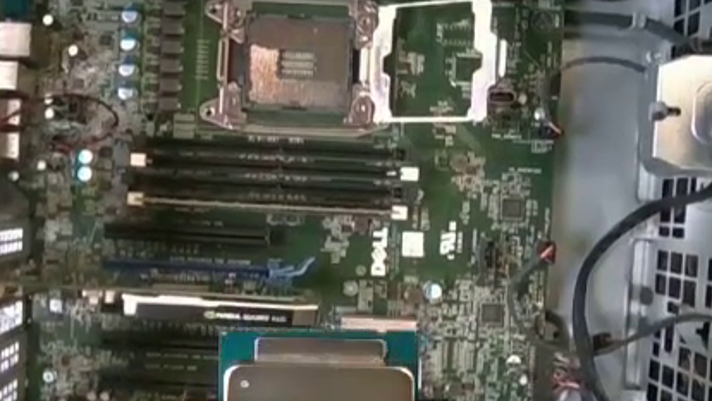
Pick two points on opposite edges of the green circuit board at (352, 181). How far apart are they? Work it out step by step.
True size ≈ 28.8 cm
Opposite edges: (28, 175), (550, 186)
Size in the image = √((550 − 28)² + (186 − 175)²) = 522 px
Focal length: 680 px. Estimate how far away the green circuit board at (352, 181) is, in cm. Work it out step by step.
Distance = focal length × true size / size in the image = 680 × 28.8 / 522 = 37.5 cm
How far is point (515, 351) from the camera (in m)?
0.38
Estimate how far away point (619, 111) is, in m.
0.39
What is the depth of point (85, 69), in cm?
37.4
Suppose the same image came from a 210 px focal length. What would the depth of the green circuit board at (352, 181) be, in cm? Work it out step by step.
Distance = focal length × true size / size in the image = 210 × 28.8 / 522 = 11.6 cm
